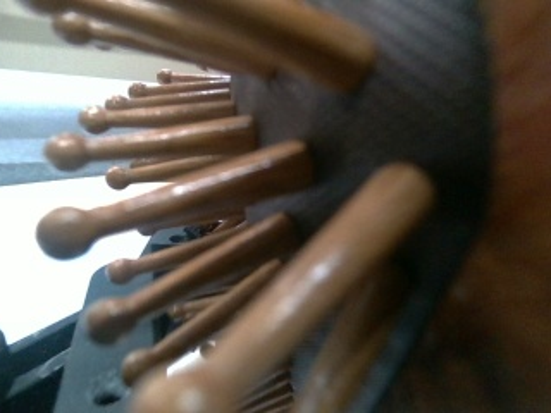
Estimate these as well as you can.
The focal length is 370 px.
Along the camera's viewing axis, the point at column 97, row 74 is one hundred twenty-nine centimetres out.
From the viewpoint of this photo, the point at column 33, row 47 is one hundred twelve centimetres away.
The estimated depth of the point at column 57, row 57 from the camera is one hundred eighteen centimetres.
